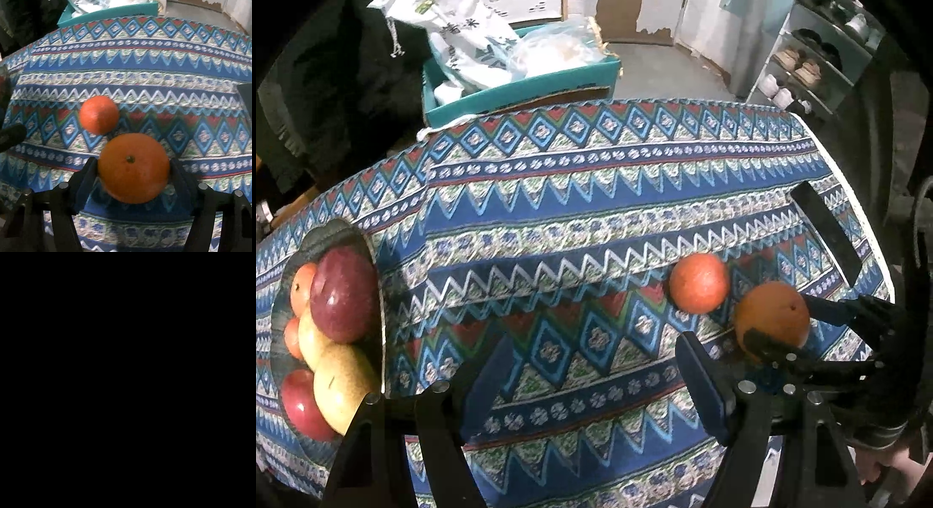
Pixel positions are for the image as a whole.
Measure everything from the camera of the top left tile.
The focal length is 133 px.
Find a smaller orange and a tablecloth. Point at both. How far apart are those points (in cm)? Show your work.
Smaller orange: pixel (99, 114), depth ≈ 13.1 cm
Tablecloth: pixel (160, 78), depth ≈ 18.5 cm
Offset across the image ≈ 9.6 cm
Depth offset = 18.5 - 13.1 = 5.4 cm
Distance = sqrt(offset across the image^2 + depth offset^2) = sqrt(9.6^2 + 5.4^2) = 11.0 cm
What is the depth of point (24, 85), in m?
0.177
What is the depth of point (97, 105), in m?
0.133
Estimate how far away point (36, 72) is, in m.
0.187
